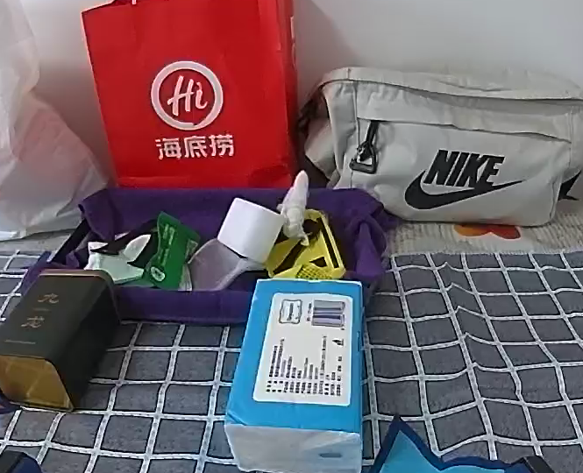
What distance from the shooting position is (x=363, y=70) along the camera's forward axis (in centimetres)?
60.0

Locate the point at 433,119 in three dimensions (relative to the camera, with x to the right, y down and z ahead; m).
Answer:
(0.161, -0.136, 0.594)

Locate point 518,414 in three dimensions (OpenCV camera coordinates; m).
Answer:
(0.178, 0.133, 0.376)

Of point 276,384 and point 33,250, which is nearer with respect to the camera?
point 276,384

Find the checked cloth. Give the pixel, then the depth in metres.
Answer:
(525, 371), 0.413 metres

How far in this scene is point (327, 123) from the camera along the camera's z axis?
660 mm

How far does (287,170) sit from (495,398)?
1.214 feet

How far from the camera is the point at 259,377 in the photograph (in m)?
0.358

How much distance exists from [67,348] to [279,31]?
1.285ft

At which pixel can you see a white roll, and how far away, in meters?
[250, 227], 0.509 meters

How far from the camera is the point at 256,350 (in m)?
0.383

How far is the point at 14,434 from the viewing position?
0.380m

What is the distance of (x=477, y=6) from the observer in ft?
2.114

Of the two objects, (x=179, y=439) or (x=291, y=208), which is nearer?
(x=179, y=439)

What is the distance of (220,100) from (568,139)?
41.7 centimetres

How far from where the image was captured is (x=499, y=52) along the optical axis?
0.673 meters

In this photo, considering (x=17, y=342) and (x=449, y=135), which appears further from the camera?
(x=449, y=135)

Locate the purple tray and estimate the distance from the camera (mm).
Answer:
(354,224), 583 mm

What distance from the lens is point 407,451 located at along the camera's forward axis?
36.2 centimetres

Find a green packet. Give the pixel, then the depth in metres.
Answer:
(169, 250), 0.554 metres

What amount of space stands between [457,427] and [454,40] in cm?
51.2
